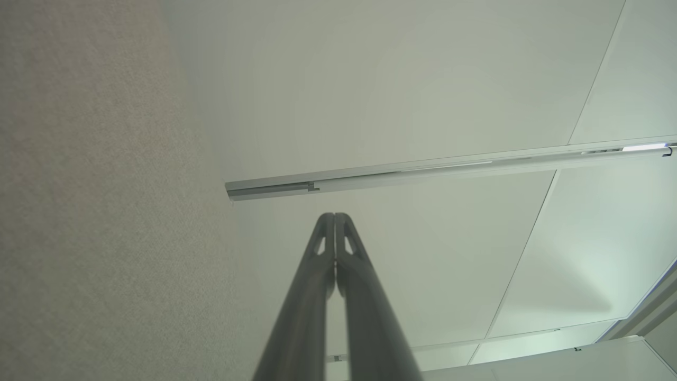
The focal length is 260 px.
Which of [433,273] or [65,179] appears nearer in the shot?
[65,179]

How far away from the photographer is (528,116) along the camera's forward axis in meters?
0.71

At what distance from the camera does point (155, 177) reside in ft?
0.76

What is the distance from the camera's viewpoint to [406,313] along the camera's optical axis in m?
1.15

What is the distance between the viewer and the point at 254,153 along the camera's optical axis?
69.9cm

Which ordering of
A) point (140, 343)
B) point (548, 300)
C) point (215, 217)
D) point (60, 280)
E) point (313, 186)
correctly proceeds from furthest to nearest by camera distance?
point (548, 300)
point (313, 186)
point (215, 217)
point (140, 343)
point (60, 280)

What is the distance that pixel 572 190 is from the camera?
875mm

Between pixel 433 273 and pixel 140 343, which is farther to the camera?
pixel 433 273

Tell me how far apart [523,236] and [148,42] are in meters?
1.18

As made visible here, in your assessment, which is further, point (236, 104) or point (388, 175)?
point (388, 175)

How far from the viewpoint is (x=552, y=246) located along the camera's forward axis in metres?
1.02

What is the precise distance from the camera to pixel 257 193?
30.64 inches

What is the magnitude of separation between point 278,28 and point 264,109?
0.583 ft

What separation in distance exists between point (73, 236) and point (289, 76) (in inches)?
21.66

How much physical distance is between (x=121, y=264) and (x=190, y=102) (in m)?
0.21

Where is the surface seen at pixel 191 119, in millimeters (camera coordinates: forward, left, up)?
(312, 180, 100)

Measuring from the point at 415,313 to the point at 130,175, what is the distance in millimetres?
1216

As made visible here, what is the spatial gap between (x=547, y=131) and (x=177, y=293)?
964 mm

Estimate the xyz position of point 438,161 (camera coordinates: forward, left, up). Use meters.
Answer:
(0.766, -0.295, 0.118)

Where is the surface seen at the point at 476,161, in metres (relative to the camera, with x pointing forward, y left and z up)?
(0.780, -0.415, 0.121)

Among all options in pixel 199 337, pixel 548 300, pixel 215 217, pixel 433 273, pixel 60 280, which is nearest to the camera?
pixel 60 280

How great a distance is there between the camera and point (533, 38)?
0.60 m

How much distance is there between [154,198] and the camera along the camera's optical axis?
227mm
